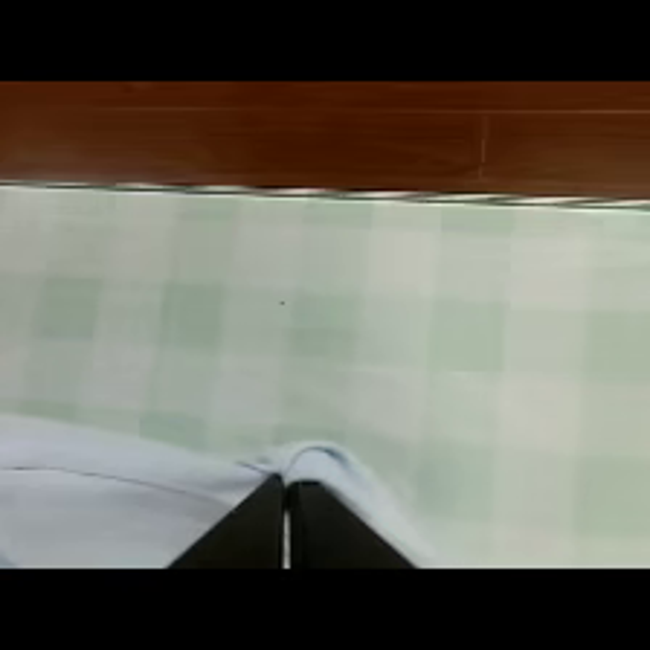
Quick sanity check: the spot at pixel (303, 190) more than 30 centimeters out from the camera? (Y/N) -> Y.
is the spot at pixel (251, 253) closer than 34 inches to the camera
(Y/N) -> Y.
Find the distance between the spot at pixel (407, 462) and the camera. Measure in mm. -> I'd estimate 355 millimeters.
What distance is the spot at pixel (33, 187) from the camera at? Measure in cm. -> About 42.8 centimeters from the camera.
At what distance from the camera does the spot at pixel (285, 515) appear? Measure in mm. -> I'd estimate 176 millimeters.
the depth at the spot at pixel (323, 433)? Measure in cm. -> Estimated at 36.6 centimeters.
